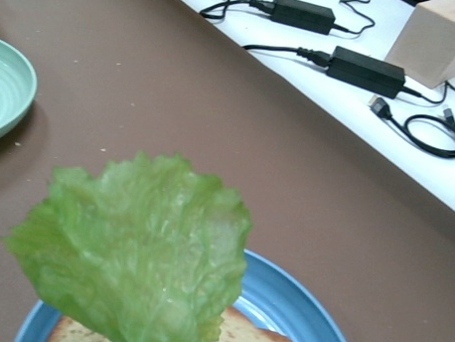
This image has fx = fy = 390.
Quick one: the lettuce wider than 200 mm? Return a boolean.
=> false
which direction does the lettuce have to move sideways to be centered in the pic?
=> right
